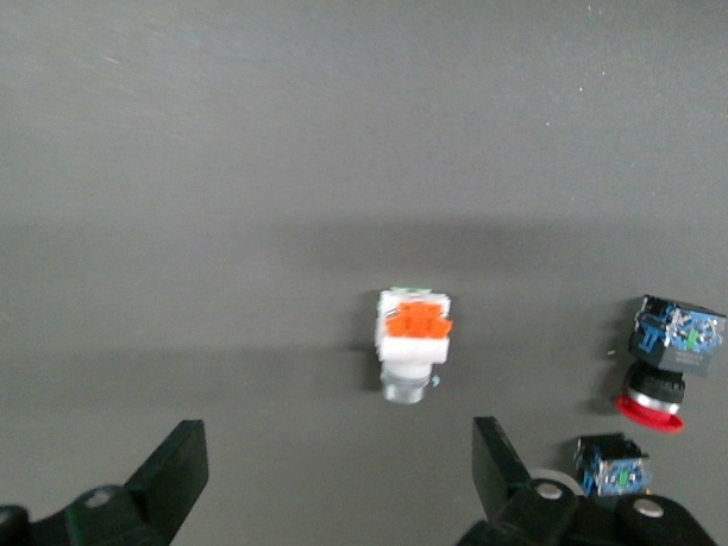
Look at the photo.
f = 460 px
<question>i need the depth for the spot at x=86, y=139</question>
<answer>23.5 cm.</answer>
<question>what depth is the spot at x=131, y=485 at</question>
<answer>11.6 cm.</answer>
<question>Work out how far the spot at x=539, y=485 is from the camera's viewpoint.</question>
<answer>10.7 cm.</answer>
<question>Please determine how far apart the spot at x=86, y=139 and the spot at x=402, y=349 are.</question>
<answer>19.6 cm.</answer>
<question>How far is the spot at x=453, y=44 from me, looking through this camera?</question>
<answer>23.6 cm.</answer>
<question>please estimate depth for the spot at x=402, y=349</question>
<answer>24.9 cm.</answer>
